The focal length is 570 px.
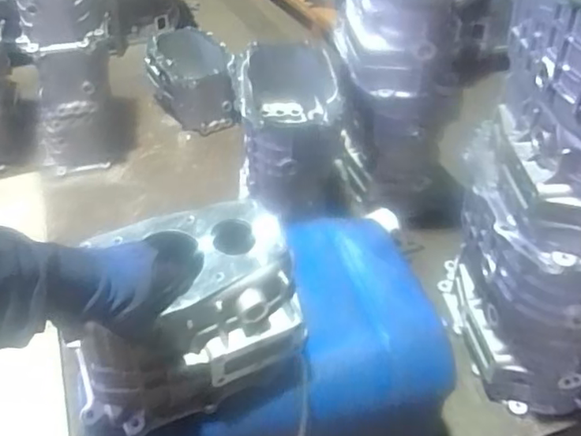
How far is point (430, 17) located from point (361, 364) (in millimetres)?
518

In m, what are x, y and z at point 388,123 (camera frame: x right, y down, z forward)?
(0.170, -0.173, 1.037)

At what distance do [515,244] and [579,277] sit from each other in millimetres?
73

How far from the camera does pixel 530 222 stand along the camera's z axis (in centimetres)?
74.9

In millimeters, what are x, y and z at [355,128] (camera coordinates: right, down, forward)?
(124, -183, 1147)

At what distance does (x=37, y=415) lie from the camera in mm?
885

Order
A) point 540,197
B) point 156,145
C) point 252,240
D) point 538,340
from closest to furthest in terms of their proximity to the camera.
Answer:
1. point 252,240
2. point 540,197
3. point 538,340
4. point 156,145

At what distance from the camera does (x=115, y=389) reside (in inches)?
24.88

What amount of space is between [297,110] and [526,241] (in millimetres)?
553

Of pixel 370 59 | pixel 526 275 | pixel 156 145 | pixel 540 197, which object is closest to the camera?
pixel 540 197

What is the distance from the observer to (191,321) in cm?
59.9

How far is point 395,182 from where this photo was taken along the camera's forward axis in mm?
1214

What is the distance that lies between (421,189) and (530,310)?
1.359 ft

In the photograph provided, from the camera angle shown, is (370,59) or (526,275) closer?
(526,275)

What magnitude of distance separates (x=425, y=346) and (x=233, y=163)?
695 millimetres

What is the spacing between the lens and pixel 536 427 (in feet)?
3.177

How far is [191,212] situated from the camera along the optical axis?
0.671 metres

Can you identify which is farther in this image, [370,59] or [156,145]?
[156,145]

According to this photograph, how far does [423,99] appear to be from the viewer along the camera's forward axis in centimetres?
97.3

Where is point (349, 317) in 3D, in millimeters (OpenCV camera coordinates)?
(68, 119, 782)

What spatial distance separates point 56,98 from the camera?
115.6 centimetres

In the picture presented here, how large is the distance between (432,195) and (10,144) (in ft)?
3.143

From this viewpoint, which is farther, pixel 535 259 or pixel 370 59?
pixel 370 59
